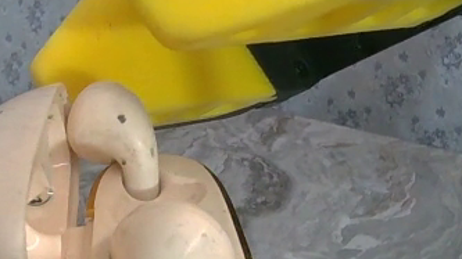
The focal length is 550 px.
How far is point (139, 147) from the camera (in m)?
0.085
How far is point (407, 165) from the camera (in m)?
0.610
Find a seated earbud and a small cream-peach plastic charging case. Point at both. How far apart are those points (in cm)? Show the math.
Seated earbud: at (110, 129), depth: about 8.4 cm
Small cream-peach plastic charging case: at (9, 249), depth: about 6.4 cm
Offset across the image: about 1.7 cm
Depth offset = 8.4 - 6.4 = 2.0 cm
Total distance = sqrt(offset across the image^2 + depth offset^2) = sqrt(1.7^2 + 2.0^2) = 2.6 cm
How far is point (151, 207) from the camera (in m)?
0.074
